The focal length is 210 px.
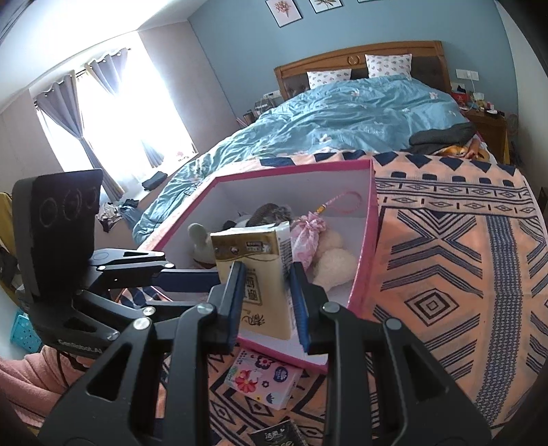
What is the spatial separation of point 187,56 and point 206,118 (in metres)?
0.96

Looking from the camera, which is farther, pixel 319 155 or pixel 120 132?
pixel 120 132

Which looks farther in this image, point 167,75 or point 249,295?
point 167,75

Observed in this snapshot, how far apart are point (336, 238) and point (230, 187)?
0.23 m

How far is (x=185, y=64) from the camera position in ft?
6.71

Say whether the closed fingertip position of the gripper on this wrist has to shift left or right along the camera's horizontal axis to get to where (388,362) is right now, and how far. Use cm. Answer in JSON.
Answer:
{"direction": "right", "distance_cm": 4.2}

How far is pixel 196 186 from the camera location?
1040 millimetres

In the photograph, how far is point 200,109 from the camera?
2359mm

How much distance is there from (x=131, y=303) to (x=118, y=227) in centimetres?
180.0

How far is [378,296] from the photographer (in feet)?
0.69

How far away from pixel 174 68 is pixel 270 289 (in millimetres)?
2878

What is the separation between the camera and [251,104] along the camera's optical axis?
7.970ft

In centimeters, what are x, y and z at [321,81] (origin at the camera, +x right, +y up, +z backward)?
(49.3, 120.9, -156.7)

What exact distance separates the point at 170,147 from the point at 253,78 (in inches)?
51.65

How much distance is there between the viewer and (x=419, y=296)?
0.18 metres

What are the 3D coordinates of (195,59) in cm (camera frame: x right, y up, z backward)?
(-94.4, 207.4, -211.9)

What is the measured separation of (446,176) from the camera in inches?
11.13

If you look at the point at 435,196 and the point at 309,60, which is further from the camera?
the point at 309,60

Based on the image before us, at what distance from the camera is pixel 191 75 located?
2.15 meters

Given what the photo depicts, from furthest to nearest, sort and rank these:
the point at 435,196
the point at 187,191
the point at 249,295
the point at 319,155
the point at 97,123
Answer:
the point at 97,123 > the point at 187,191 > the point at 319,155 > the point at 435,196 > the point at 249,295

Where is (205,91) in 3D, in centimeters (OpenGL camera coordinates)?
(-79.7, 163.4, -233.8)

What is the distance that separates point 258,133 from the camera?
4.362 ft

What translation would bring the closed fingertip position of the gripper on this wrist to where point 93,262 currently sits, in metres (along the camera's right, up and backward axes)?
(-0.149, -0.003, -0.004)

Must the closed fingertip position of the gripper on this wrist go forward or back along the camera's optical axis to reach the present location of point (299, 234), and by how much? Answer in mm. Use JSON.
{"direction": "forward", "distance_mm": 135}

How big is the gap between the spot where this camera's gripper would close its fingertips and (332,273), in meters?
0.12

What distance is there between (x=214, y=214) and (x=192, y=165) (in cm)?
101.1

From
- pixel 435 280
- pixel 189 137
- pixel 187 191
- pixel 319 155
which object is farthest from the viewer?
pixel 189 137
